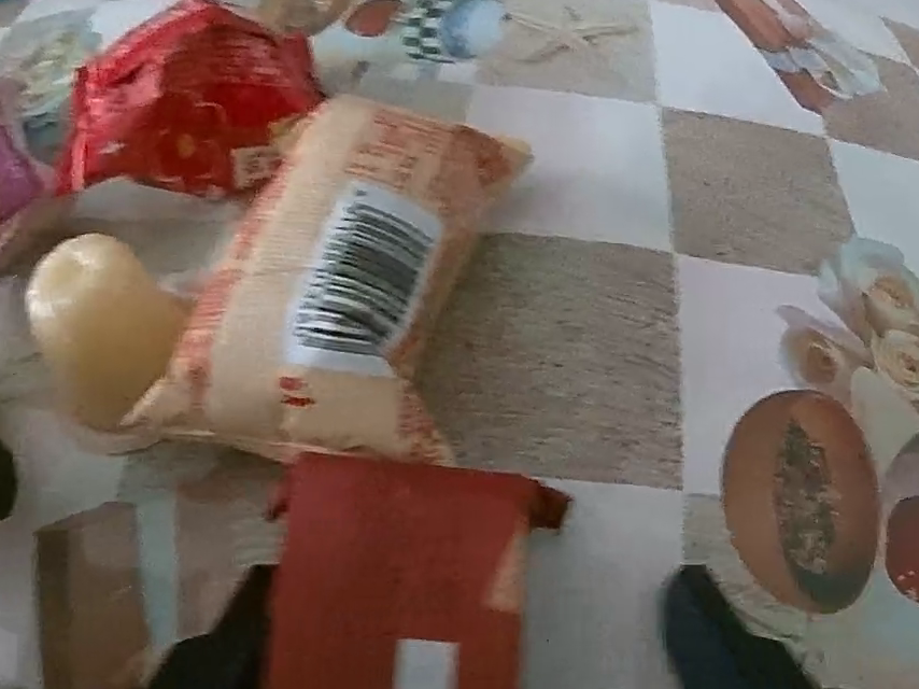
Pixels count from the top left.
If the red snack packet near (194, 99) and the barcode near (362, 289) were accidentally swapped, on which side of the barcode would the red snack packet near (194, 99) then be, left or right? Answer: Right.
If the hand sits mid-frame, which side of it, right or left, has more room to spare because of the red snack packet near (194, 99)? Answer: Right.
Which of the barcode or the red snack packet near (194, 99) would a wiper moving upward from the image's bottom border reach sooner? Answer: The barcode.
